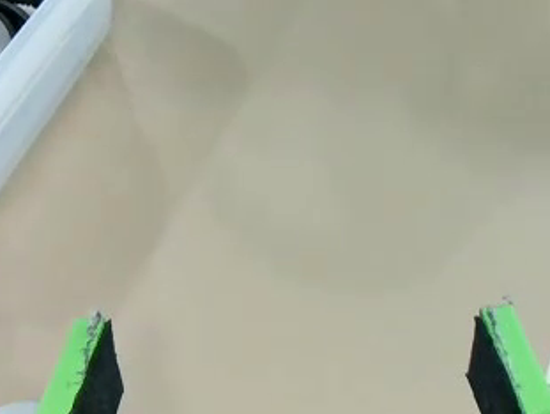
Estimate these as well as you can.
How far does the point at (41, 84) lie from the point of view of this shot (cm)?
~36.4 centimetres
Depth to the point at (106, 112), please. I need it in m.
~0.424 metres
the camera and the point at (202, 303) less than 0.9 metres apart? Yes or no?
Yes
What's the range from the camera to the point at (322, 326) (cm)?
~38.9 centimetres
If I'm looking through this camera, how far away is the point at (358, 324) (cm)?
~39.1 centimetres
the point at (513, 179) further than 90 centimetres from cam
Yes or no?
No
